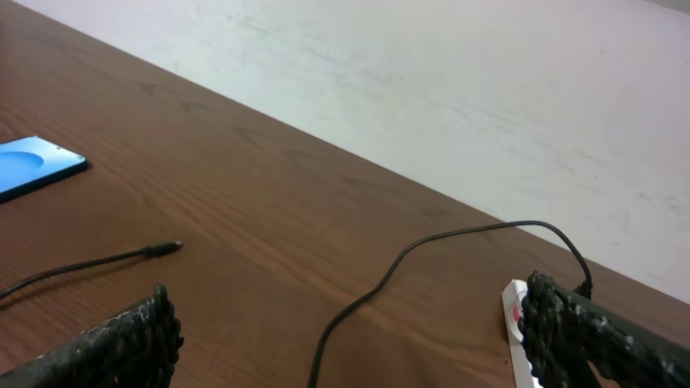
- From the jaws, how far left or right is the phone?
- left 30.3 centimetres
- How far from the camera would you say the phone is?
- about 34.3 centimetres
